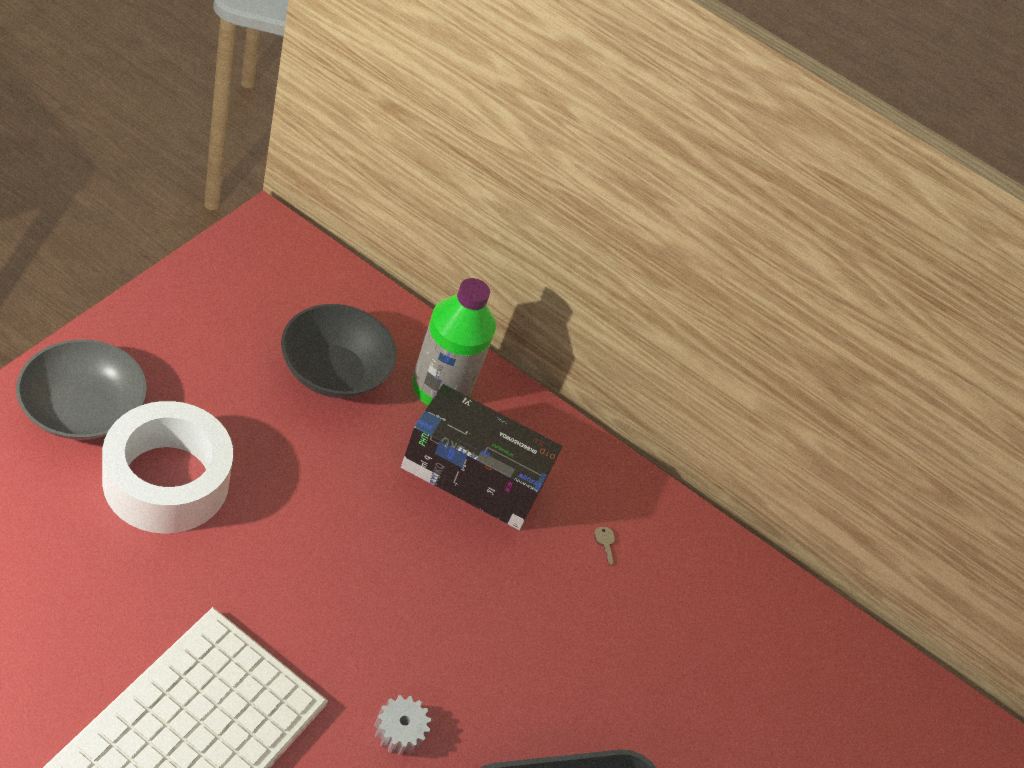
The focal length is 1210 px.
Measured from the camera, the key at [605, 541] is 1205 mm away.
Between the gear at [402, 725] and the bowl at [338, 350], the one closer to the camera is the gear.
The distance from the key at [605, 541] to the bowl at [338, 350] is 342 mm.
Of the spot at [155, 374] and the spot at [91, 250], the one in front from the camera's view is the spot at [155, 374].
